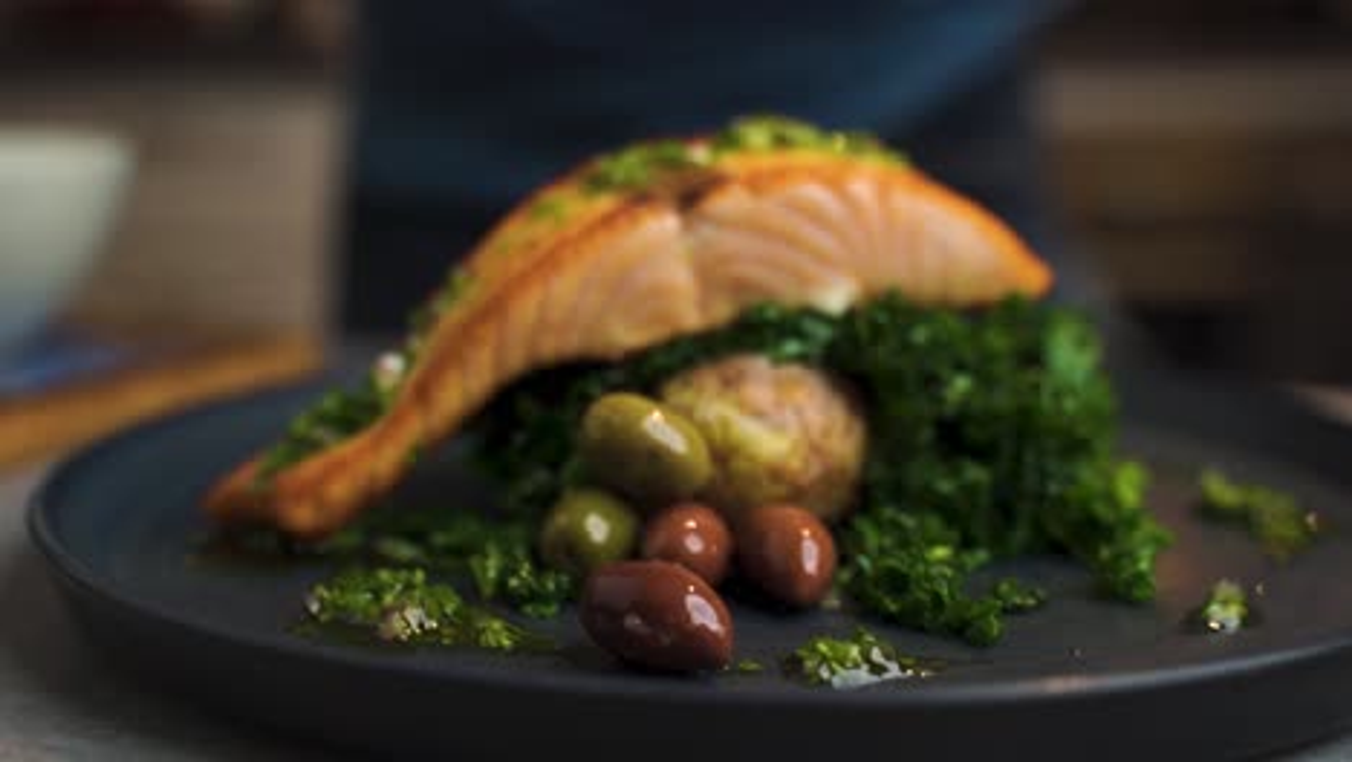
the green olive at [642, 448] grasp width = 17 millimetres
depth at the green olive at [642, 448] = 478 millimetres
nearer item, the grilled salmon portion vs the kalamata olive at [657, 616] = the kalamata olive
